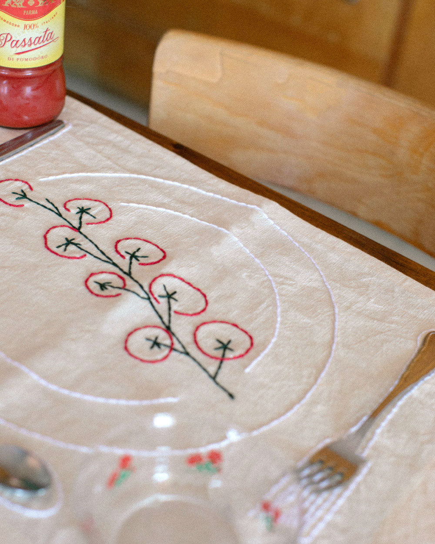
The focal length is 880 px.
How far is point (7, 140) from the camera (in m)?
0.613
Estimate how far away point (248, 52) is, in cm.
71.7
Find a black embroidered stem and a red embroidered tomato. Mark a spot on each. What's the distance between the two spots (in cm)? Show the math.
Black embroidered stem: at (129, 276), depth ≈ 52.9 cm
Red embroidered tomato: at (222, 340), depth ≈ 49.5 cm
Difference in the image plane ≈ 6.6 cm
Depth difference = 52.9 - 49.5 = 3.4 cm
Straight-line distance = √(difference in the image plane² + depth difference²) = √(6.6² + 3.4²) = 7.4 cm
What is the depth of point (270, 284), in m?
0.537
